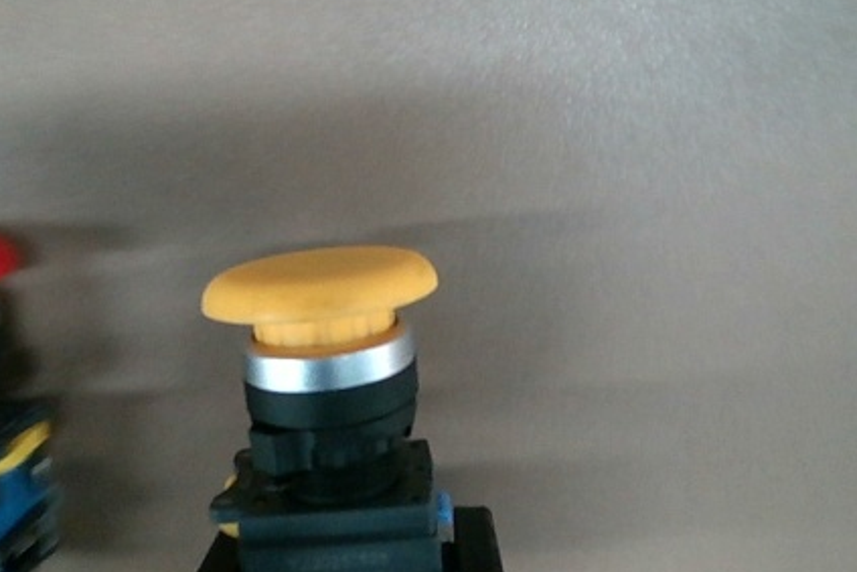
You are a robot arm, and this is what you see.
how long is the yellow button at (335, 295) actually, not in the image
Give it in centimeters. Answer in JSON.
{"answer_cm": 3.6}
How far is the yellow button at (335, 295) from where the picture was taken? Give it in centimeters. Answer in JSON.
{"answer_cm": 12.2}
